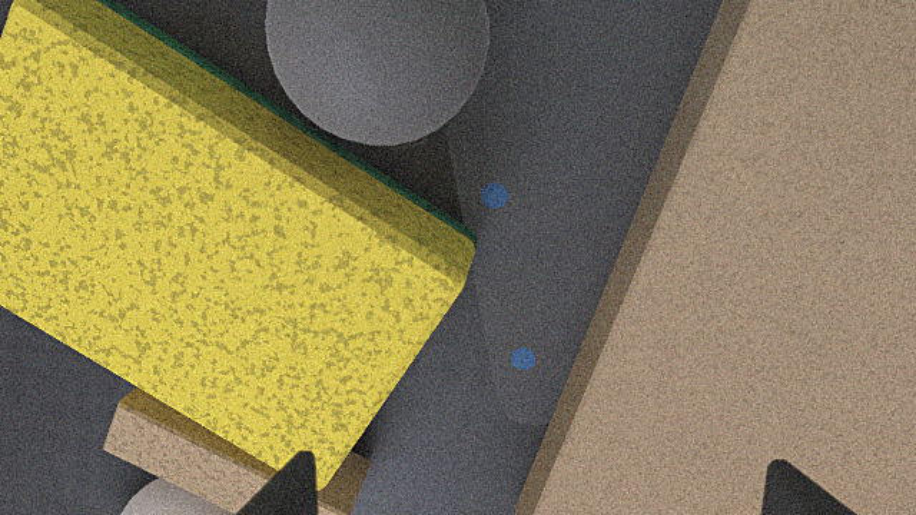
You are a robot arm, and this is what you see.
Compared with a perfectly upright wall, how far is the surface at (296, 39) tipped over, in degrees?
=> 63
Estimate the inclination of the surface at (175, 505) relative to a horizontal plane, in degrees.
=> 70
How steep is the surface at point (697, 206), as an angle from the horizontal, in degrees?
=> 0
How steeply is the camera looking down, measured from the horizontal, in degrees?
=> 69
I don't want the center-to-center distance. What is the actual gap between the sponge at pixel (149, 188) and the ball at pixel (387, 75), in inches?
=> 0.3
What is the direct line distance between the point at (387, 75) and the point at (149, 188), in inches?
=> 2.3
